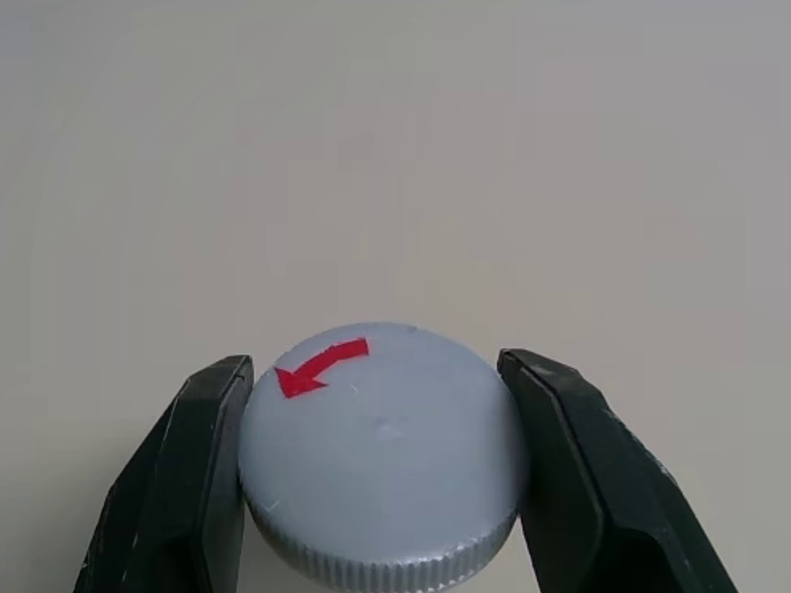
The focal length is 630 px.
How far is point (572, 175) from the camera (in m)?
0.24
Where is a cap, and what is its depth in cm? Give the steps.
Location: (382, 453)
Endpoints: (240, 460), (526, 460)
Size in the image = 526 - 240 = 286 px
Real size ~ 4.7 cm
Distance from the camera = focal length * real size / size in the image = 630 * 4.7 / 286 = 10.4 cm
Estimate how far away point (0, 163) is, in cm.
30.0
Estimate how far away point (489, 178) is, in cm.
24.6
